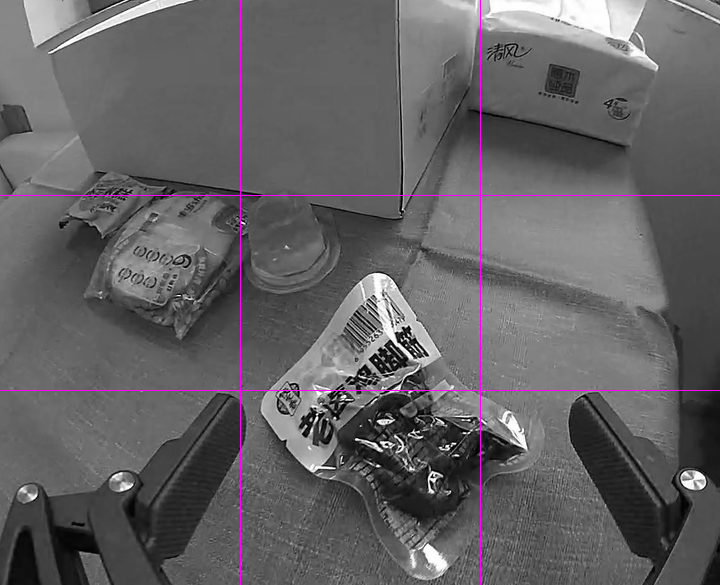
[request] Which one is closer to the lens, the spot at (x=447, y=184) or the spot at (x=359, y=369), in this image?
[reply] Closer: the spot at (x=359, y=369)
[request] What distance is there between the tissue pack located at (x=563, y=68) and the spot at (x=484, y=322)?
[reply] Roughly 0.201 m.
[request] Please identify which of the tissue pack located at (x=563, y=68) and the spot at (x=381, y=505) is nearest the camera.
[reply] I'd say the spot at (x=381, y=505).
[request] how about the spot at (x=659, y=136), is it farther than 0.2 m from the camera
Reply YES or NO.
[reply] YES
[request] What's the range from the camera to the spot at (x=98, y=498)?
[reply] Somewhere near 0.061 m.
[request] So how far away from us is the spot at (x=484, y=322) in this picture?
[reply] Estimated at 0.155 m.
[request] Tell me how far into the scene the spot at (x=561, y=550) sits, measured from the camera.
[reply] It's roughly 0.096 m from the lens.
